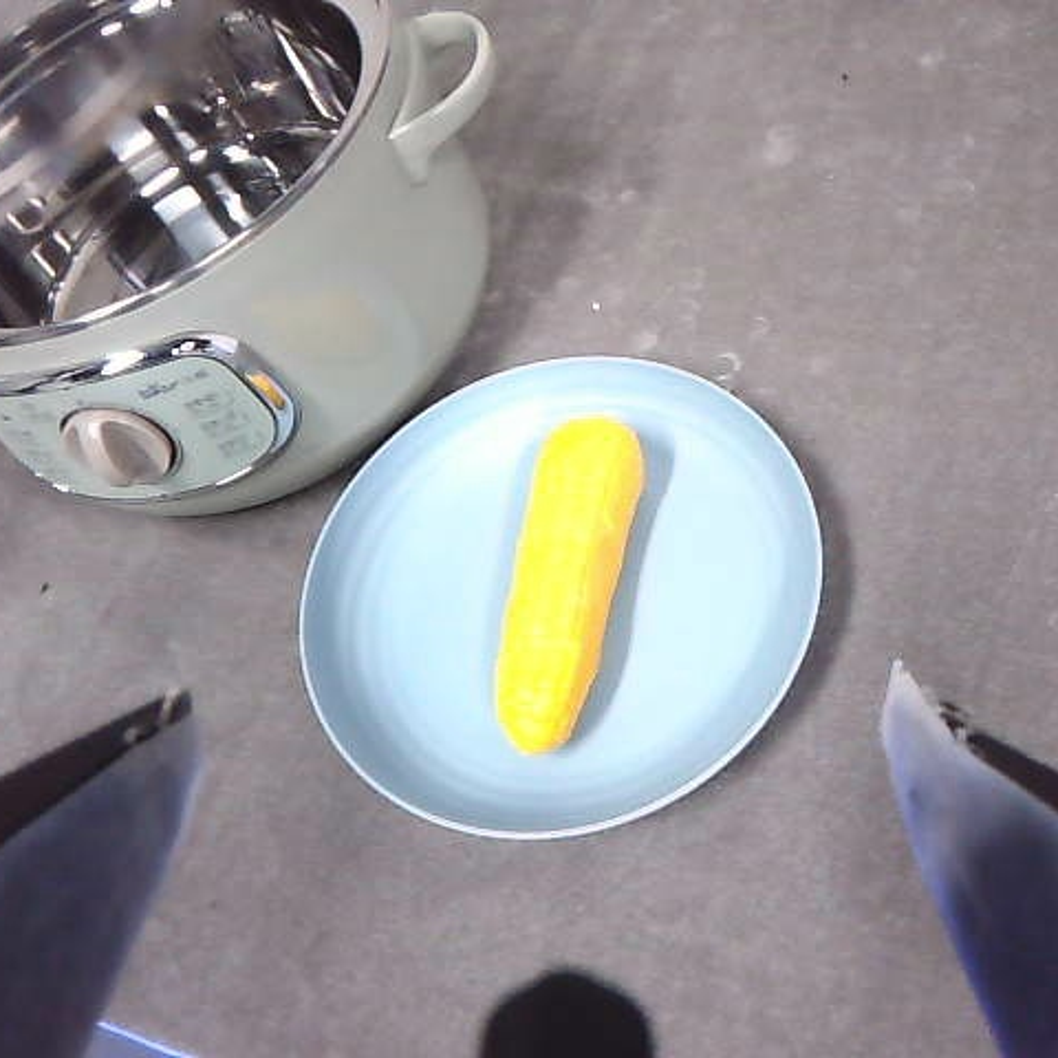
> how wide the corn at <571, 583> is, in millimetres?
around 37 millimetres
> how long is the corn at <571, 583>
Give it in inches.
around 5.1 inches
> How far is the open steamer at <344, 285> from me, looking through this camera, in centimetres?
around 37.2 centimetres
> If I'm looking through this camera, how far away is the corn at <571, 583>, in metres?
around 0.347 metres
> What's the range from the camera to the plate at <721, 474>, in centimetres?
around 38.8 centimetres
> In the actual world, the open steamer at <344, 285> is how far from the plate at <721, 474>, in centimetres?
around 16.1 centimetres
